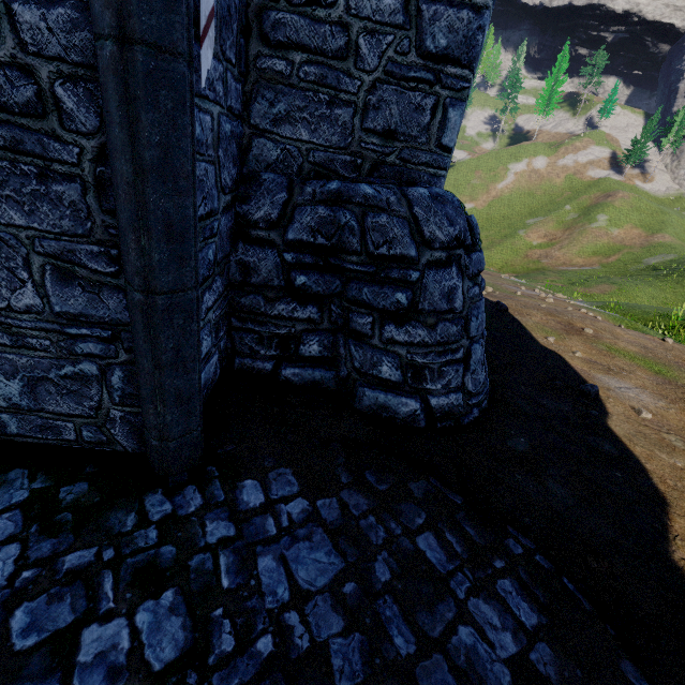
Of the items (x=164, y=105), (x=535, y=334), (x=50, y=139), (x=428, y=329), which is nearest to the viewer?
(x=164, y=105)

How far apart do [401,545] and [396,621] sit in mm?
592

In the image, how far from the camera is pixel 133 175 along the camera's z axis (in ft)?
6.60

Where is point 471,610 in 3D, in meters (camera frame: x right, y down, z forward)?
(1.00, 2.07, 2.65)

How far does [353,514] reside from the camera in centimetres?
322

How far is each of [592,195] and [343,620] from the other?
75.3 meters

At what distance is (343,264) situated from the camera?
4231 mm

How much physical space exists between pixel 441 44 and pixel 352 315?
3.18m

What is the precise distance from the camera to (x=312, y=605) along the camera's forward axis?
2.50 metres

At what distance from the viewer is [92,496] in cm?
294

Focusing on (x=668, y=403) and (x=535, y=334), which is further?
(x=535, y=334)

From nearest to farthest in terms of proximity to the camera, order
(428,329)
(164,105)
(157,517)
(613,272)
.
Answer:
(164,105) < (157,517) < (428,329) < (613,272)

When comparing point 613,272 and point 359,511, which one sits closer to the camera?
point 359,511

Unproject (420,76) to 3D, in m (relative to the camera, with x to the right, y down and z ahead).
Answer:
(0.90, -3.07, 3.95)

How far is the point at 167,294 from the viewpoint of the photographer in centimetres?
239

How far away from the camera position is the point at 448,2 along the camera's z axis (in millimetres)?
3664

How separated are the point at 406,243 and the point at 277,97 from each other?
90.2 inches

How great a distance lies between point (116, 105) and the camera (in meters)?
1.85

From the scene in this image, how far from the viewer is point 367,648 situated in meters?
2.33

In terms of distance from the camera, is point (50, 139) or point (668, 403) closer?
point (50, 139)

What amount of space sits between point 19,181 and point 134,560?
108 inches

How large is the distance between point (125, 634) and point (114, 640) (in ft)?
0.21

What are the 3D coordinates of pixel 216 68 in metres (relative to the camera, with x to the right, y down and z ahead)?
(-1.11, -2.40, 3.01)
